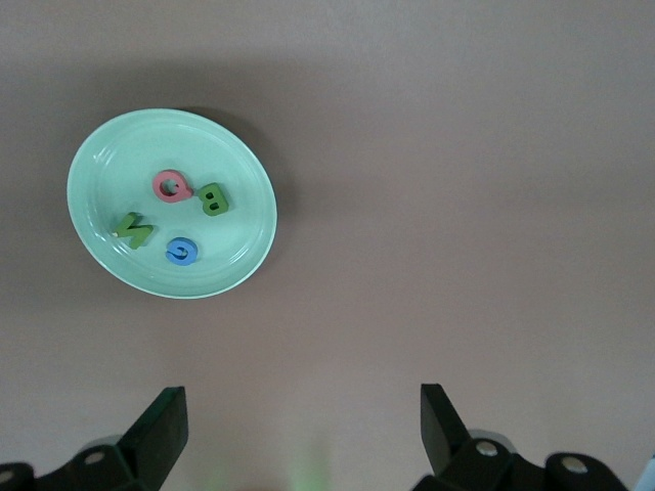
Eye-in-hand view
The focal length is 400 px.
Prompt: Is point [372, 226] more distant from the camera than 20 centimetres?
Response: yes

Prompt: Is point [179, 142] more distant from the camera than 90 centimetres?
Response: no

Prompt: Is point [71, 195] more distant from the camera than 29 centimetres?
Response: yes

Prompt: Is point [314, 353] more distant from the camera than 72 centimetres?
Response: no

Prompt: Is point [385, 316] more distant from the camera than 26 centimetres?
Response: yes

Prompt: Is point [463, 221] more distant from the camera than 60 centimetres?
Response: no

